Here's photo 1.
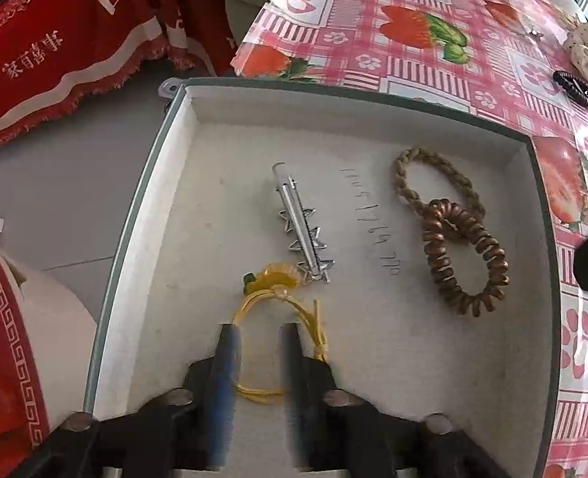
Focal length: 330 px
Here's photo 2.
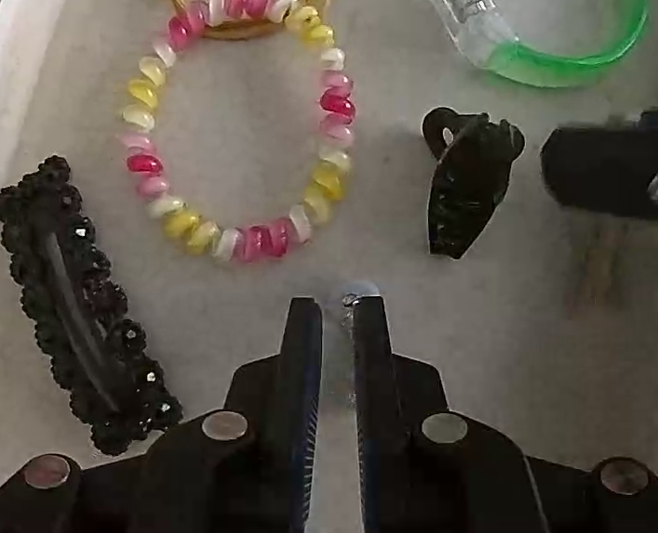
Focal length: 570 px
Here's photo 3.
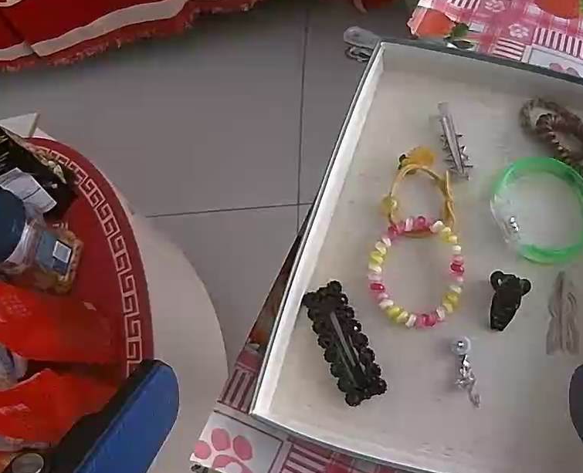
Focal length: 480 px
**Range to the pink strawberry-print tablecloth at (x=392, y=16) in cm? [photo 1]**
24.8 centimetres.

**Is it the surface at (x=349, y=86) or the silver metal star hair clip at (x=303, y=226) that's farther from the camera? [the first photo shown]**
The more distant is the surface at (x=349, y=86).

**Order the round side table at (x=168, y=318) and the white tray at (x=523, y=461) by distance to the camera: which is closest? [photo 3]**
The white tray, by the look of it.

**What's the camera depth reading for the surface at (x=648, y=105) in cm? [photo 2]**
About 15.3 centimetres.

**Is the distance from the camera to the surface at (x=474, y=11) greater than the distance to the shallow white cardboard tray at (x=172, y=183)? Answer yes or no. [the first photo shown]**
Yes

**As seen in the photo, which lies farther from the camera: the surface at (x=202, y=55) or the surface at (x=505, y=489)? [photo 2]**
The more distant is the surface at (x=202, y=55).

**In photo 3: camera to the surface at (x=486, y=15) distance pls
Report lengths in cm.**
It's 38.1 centimetres away.

